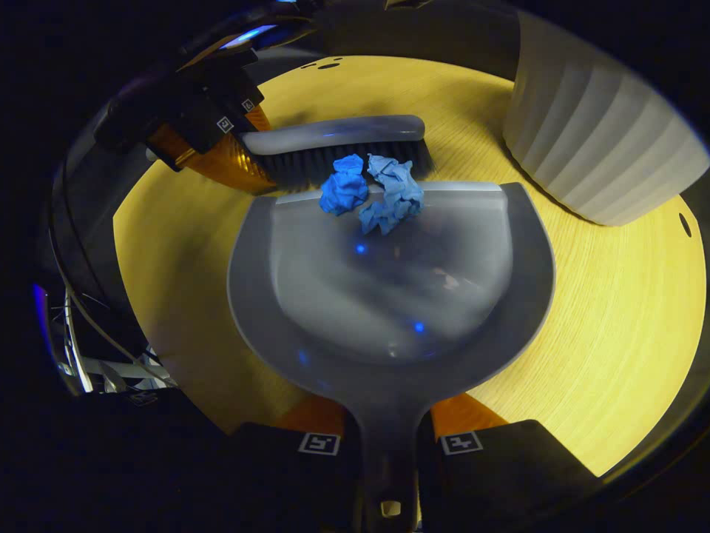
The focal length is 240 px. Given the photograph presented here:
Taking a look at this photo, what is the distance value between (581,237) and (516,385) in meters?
0.14

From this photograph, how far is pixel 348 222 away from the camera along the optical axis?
0.547 ft

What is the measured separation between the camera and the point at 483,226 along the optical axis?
0.14m

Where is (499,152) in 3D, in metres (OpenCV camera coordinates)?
(0.135, -0.129, 0.172)

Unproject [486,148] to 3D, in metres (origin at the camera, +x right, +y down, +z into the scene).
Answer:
(0.123, -0.133, 0.177)

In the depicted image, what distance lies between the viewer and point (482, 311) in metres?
0.13

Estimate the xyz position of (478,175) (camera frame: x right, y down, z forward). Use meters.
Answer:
(0.104, -0.091, 0.169)

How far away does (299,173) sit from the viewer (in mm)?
170

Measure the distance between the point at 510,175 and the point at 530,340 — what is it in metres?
0.17

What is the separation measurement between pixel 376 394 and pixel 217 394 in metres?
0.17

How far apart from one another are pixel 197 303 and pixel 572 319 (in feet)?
1.06

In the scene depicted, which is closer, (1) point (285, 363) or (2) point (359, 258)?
(1) point (285, 363)

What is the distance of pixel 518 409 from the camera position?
0.10m

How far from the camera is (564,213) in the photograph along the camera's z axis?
5.39 inches

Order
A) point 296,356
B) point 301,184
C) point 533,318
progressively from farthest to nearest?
point 301,184 > point 296,356 > point 533,318

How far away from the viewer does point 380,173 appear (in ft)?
0.50

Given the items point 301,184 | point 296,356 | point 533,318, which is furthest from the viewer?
point 301,184

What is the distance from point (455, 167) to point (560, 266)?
128 millimetres

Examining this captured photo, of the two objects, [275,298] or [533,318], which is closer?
[533,318]

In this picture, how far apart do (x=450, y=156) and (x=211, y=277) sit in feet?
0.85

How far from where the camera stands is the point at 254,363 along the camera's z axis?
0.16 meters

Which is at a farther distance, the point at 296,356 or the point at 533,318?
the point at 296,356

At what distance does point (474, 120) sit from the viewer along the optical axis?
19.4cm
